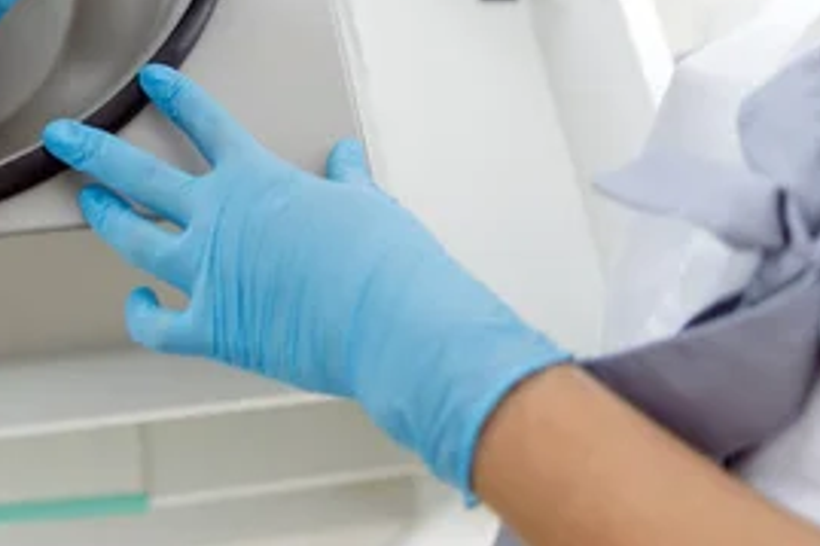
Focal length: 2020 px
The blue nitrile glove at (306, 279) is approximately 8.8 cm in width.
